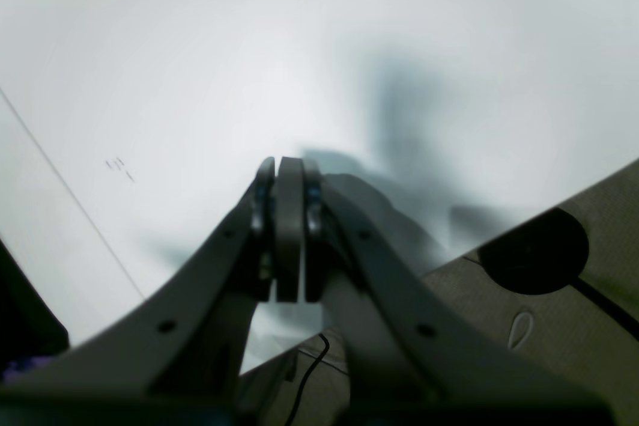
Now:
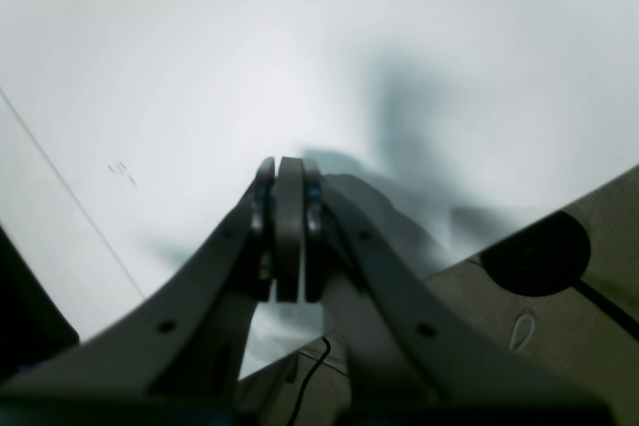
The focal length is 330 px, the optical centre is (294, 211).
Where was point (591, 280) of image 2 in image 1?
[589, 278]
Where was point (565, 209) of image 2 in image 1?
[562, 207]
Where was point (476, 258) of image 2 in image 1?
[474, 255]
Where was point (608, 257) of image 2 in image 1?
[607, 255]
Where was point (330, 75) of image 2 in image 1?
[327, 65]
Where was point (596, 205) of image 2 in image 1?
[594, 203]
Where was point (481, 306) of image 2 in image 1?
[480, 304]
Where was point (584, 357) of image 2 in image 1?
[582, 355]
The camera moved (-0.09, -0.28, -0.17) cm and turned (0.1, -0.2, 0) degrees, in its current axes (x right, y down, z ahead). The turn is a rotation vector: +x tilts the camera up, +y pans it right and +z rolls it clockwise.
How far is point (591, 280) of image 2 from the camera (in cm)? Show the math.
Match in image 1: (589, 278)
Lens distortion: small
Corrected for the turn = (589, 278) rotated by (-0.1, 0.2, 0) degrees = (591, 279)
Shift in y = 279 - 280 = -1 px, too small to triangulate
Estimated depth ~ 74.3 cm
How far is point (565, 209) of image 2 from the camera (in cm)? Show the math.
Match in image 1: (562, 207)
Lens distortion: small
Corrected for the turn = (562, 207) rotated by (-0.1, 0.2, 0) degrees = (564, 208)
Shift in x = 564 - 565 = -1 px, too small to triangulate
Estimated depth ~ 73.3 cm
